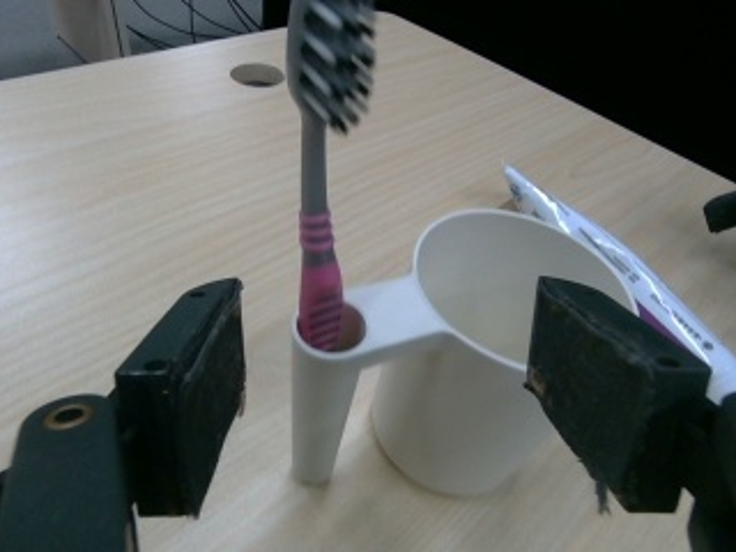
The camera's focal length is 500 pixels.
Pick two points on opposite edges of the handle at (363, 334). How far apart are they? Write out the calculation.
Real size ≈ 6.3 cm
Edge pixels: (292, 421), (411, 277)
Size in the image = √((411 − 292)² + (421 − 277)²) = 187 px
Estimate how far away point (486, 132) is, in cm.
44.7
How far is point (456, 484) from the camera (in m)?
0.201
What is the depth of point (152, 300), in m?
0.262
